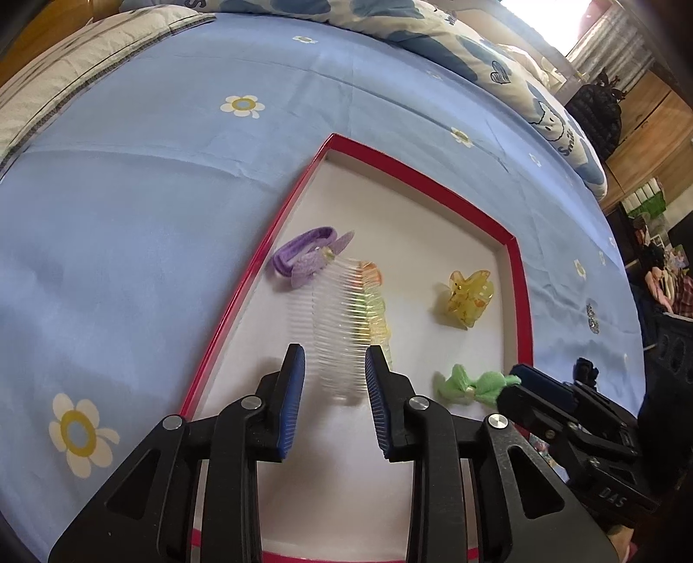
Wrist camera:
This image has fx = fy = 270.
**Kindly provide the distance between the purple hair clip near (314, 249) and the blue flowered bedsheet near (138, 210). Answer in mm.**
128 mm

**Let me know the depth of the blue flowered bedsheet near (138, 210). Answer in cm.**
14.3 cm

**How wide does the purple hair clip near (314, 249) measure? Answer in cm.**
2.3 cm

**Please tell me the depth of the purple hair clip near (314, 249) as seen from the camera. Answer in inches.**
6.0 in

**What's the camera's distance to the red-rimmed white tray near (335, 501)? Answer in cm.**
11.0 cm

